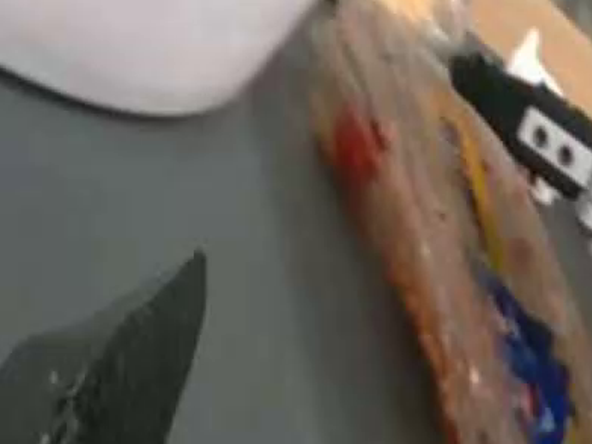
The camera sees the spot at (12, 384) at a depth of 9.8 cm.
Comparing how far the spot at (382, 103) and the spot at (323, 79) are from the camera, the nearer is the spot at (382, 103).
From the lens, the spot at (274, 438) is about 20.6 cm away.
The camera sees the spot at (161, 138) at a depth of 24.9 cm.
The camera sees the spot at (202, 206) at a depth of 24.2 cm.
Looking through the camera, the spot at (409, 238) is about 24.8 cm away.
